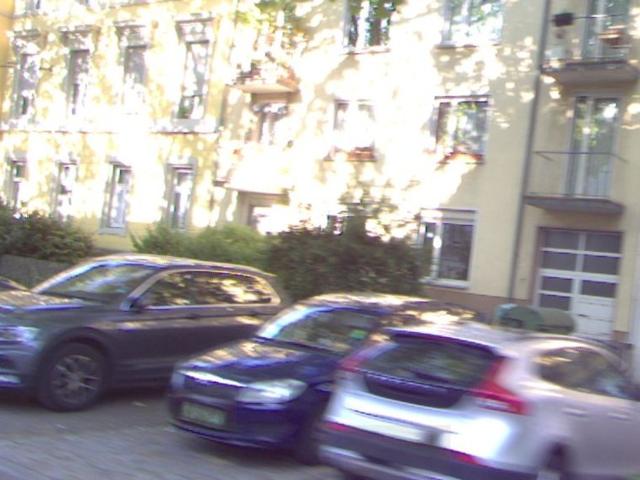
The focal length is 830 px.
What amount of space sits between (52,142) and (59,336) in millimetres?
25194

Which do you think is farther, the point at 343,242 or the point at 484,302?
the point at 484,302

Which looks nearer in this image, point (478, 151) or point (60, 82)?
point (478, 151)

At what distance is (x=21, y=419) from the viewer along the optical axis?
8.98m

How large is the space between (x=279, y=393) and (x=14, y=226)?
22.4 metres

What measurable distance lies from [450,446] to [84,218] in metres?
27.3

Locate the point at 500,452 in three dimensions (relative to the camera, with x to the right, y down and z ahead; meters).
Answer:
(1.18, 1.36, 5.36)

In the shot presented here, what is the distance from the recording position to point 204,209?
2702 centimetres

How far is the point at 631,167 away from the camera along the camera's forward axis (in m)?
17.4

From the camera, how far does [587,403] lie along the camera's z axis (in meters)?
6.21

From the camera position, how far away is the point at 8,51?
35.8 meters

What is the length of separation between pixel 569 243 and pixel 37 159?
71.6ft

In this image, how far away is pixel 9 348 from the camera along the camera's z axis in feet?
29.5

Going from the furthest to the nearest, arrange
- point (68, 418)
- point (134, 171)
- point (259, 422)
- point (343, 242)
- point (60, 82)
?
point (60, 82) → point (134, 171) → point (343, 242) → point (68, 418) → point (259, 422)

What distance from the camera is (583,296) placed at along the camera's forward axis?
18036 mm

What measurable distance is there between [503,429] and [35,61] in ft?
106

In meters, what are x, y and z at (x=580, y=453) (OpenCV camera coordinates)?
(1.97, 1.57, 6.07)

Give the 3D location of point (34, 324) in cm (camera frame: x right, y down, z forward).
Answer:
(-274, 84, 910)

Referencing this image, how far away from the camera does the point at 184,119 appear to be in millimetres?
28432

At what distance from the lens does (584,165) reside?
59.9 feet

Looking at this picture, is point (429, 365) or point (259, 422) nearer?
point (429, 365)

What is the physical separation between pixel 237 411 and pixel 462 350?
7.85 ft

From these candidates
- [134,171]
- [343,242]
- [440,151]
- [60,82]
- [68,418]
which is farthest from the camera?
[60,82]
